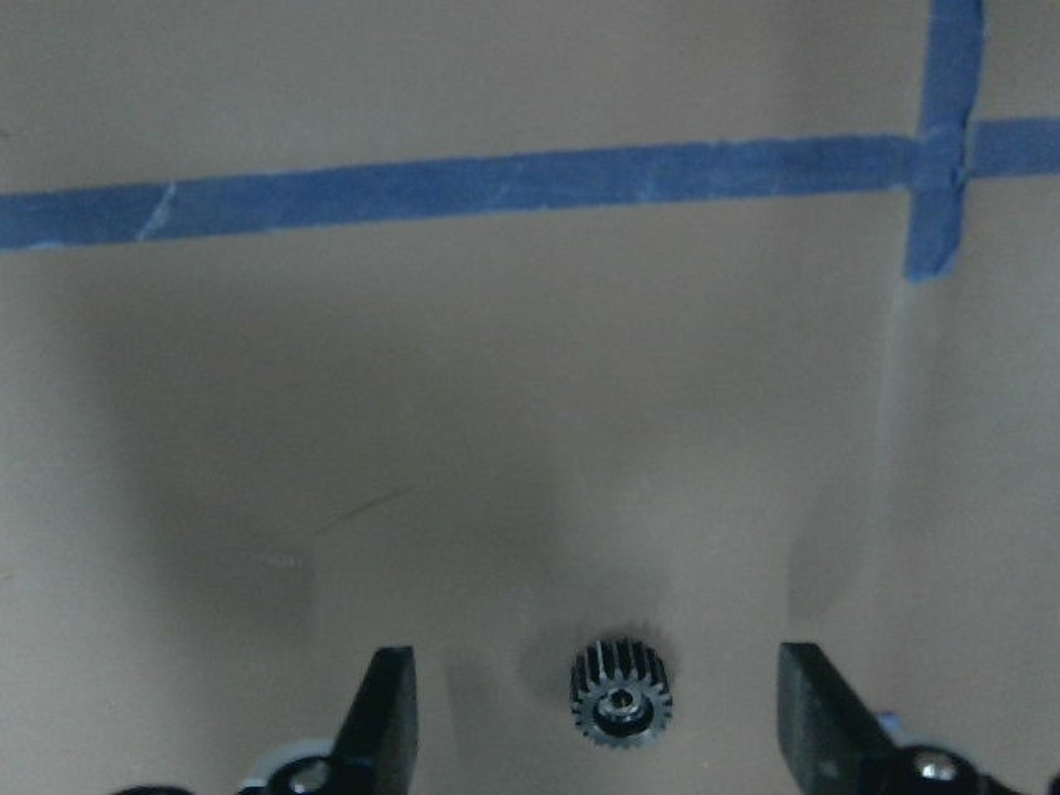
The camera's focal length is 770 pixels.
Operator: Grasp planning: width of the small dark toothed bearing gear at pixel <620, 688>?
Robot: 2.1 cm
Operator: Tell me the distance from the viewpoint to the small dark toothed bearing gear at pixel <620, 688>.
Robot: 16.6 cm
